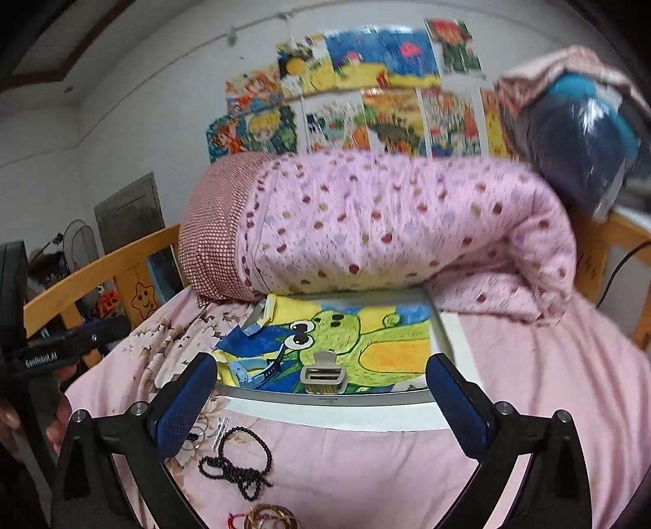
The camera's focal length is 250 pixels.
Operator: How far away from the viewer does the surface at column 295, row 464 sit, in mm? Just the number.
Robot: 230
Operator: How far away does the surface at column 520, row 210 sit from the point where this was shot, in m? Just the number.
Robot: 0.296
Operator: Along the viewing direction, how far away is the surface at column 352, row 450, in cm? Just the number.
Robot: 23.9
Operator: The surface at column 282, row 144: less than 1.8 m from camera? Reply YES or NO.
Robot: YES
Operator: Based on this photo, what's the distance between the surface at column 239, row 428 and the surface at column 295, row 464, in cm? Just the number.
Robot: 9.4
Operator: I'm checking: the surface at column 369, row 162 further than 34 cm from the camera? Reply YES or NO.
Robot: YES
